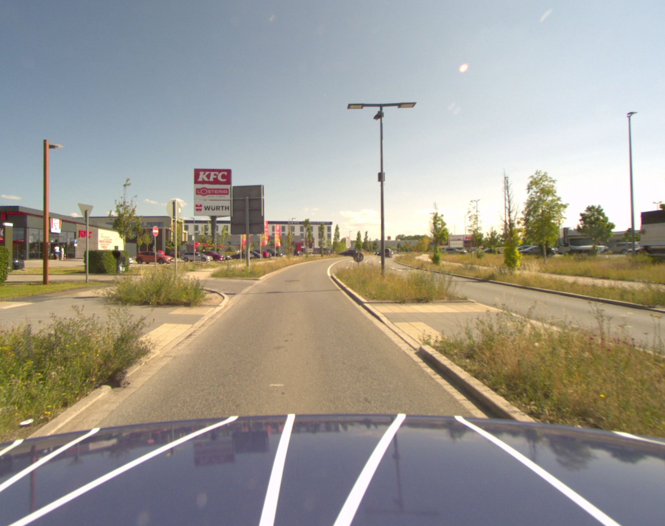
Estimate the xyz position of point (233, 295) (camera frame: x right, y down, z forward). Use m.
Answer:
(-3.81, 1.20, 11.90)

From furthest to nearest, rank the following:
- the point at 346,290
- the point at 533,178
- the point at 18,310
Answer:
1. the point at 533,178
2. the point at 346,290
3. the point at 18,310

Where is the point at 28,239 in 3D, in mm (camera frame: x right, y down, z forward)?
(-37783, -2844, 35665)

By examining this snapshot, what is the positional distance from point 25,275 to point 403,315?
2100cm

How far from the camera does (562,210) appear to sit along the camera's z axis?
25588 millimetres

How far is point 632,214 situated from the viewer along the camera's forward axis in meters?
26.2

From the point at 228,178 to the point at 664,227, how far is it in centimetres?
6572

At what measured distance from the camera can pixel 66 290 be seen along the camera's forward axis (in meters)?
10.9

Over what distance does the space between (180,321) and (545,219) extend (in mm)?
26117

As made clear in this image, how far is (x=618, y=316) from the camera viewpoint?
30.8 feet

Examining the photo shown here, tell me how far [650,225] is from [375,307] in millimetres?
25583

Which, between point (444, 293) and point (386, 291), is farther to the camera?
point (386, 291)

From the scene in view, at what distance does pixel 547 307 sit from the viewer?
1027cm

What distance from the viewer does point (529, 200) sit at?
26.6 m

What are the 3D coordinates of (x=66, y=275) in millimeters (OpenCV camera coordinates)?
(-15735, 730, 17362)

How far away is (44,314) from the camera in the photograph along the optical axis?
720cm

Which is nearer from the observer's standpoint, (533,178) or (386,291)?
(386,291)

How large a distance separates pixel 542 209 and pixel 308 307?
73.9ft

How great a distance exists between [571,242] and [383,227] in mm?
31001

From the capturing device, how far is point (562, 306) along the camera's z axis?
10.7m

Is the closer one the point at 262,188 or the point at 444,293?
the point at 444,293

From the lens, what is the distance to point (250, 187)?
22633 mm

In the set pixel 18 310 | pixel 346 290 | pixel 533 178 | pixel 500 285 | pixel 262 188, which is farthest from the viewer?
pixel 533 178
